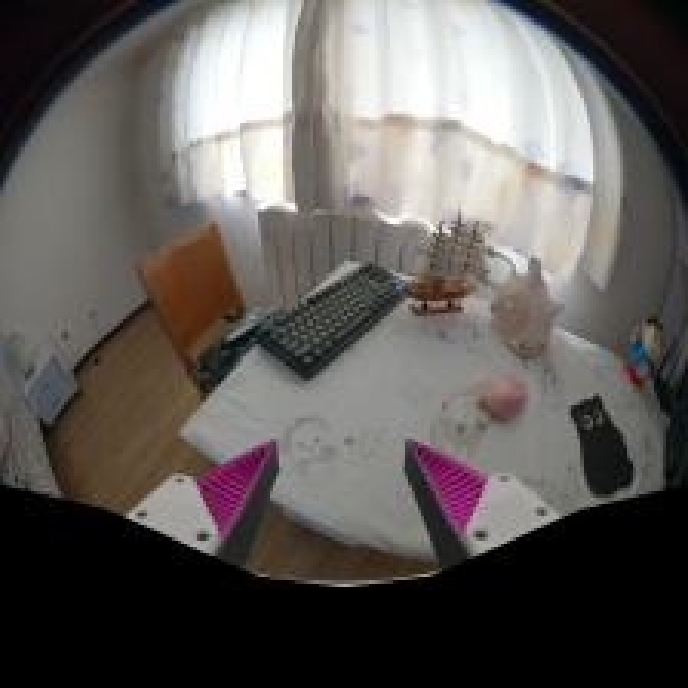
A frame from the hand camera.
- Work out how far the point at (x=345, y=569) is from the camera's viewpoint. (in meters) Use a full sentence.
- The point at (x=345, y=569) sits 0.761 m from the camera.
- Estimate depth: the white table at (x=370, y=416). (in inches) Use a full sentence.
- The distance from the camera to the white table at (x=370, y=416) is 15.7 in.
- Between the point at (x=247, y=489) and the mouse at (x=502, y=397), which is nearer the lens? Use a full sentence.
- Of the mouse at (x=502, y=397) and the point at (x=247, y=489), nearest the camera position is the point at (x=247, y=489).
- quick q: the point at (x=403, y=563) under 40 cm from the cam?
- No.
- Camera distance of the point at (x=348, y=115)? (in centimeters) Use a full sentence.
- The estimated depth of the point at (x=348, y=115) from the camera is 62.1 cm.
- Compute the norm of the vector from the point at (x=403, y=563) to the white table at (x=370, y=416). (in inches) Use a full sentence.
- The estimated distance from the white table at (x=370, y=416) to the point at (x=403, y=563) is 34.7 in.
